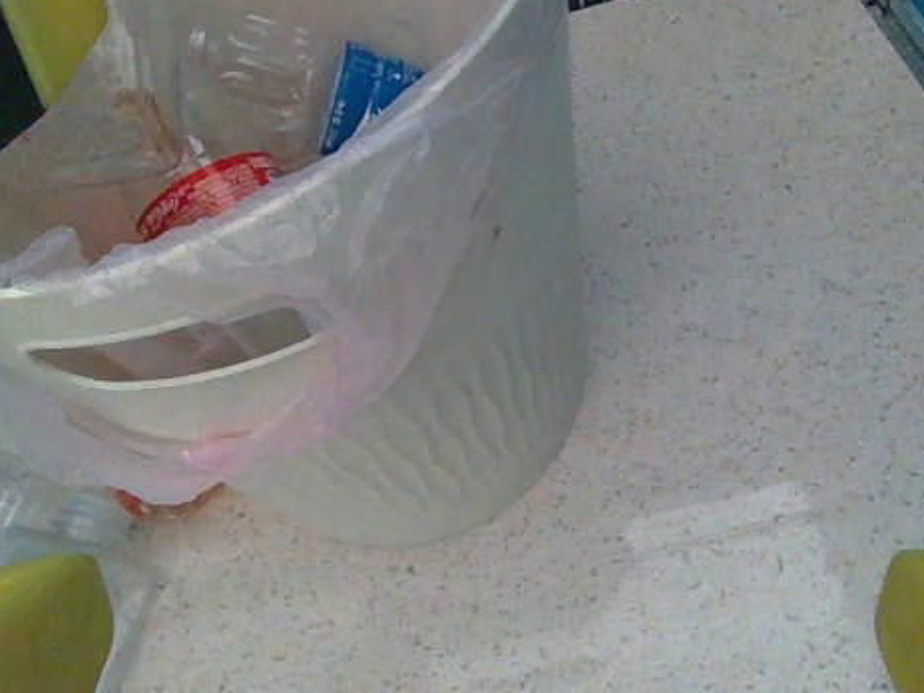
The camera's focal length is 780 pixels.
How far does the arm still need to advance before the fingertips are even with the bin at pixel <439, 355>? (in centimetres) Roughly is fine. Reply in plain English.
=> The along-axis distance from the fingertips to the bin at pixel <439, 355> works out to 15 centimetres.
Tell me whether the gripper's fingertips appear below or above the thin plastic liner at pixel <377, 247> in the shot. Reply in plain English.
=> In the shot, the gripper's fingertips are below the thin plastic liner at pixel <377, 247>.
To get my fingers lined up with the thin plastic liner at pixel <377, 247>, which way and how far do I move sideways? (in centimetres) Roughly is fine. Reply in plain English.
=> Centering the tool tip on the thin plastic liner at pixel <377, 247> calls for a sideways translation of 3 centimetres left.
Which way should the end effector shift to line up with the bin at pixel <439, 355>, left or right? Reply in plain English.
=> To center on the bin at pixel <439, 355>, the arm must translate left.
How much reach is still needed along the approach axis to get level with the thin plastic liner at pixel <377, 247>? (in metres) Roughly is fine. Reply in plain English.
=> Looking down the gripper's axis, the fingertips are behind the thin plastic liner at pixel <377, 247> by 0.11 metres.
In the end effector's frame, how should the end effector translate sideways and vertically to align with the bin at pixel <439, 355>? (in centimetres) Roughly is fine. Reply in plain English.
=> In gripper coordinates, pointing the fingers straight at the bin at pixel <439, 355> calls for a shift of 2 centimetres left and 6 centimetres down.
